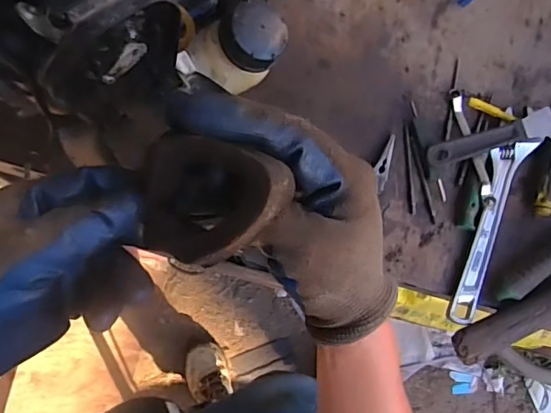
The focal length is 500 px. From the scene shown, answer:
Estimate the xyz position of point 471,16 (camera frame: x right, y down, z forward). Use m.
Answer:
(0.225, -0.217, 0.580)

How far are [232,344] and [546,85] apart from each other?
0.968 m

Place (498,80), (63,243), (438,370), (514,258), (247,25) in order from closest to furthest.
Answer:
(63,243) < (247,25) < (514,258) < (498,80) < (438,370)

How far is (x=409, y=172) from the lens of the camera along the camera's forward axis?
1.765ft

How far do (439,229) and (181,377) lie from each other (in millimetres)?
948

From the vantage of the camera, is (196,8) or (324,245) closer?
(324,245)

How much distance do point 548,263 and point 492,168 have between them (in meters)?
0.115

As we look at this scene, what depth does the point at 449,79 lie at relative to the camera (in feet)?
1.854

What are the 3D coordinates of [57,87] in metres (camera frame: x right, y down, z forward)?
(-0.120, -0.065, 0.286)

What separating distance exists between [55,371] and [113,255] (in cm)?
109.2

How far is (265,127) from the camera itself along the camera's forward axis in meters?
0.237

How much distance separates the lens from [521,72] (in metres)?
0.571

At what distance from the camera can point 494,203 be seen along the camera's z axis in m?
0.522

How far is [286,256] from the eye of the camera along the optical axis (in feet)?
0.813

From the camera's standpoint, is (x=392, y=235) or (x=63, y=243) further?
(x=392, y=235)

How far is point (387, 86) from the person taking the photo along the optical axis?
562 millimetres

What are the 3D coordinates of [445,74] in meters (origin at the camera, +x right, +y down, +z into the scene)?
(0.192, -0.148, 0.567)

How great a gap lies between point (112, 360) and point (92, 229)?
3.629 feet

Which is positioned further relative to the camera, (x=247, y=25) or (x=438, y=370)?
(x=438, y=370)

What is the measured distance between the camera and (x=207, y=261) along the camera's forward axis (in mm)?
246

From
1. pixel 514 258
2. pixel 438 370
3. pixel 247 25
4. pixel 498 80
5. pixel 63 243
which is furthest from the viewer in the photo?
pixel 438 370

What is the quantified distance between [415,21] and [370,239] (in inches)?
15.91

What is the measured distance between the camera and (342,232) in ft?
0.821
